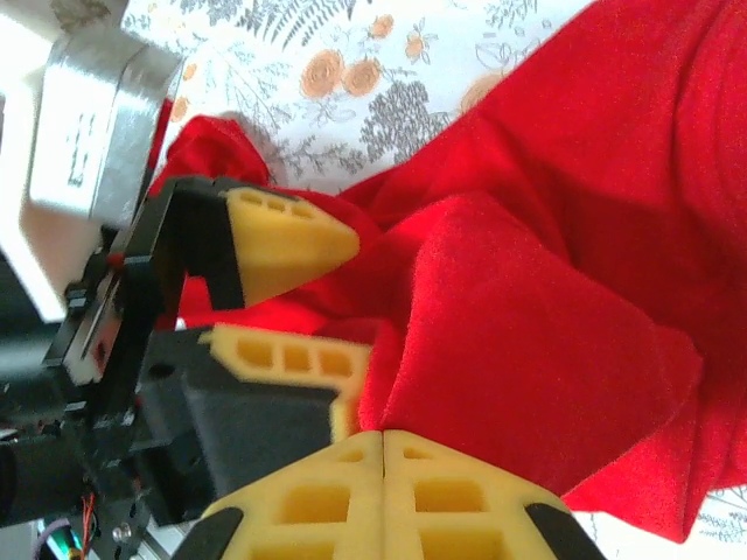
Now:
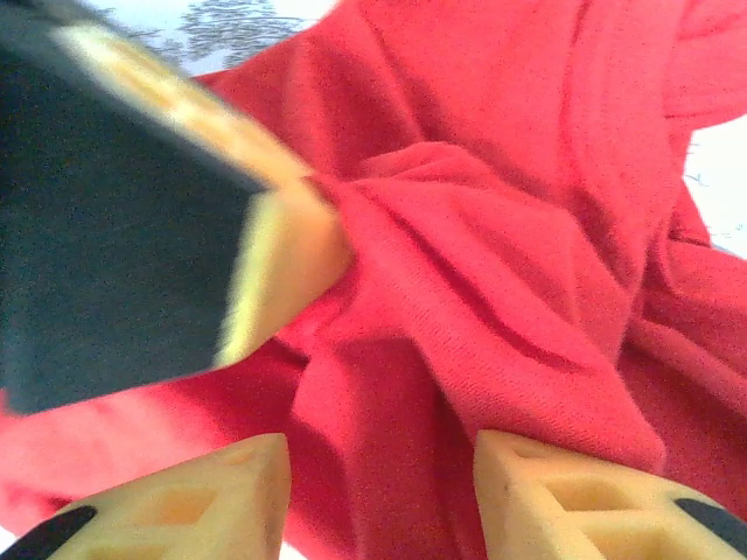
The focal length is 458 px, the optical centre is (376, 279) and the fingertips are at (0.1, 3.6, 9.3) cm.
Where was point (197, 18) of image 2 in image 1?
[370, 129]
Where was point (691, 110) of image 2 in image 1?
out of view
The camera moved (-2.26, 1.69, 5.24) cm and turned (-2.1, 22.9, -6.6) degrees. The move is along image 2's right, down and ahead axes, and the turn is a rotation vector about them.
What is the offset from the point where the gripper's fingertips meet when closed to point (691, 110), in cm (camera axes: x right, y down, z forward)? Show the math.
Match in image 1: out of view, so can't triangulate
Estimated depth ≈ 16.3 cm
Right of the camera ≈ 11.4 cm
Down from the camera ≈ -6.1 cm
Offset = (right, down, depth) − fingertips = (11.4, -6.1, 16.3) − (0.1, 3.6, 9.3) = (11.3, -9.7, 7.0) cm
Between the fingers? no
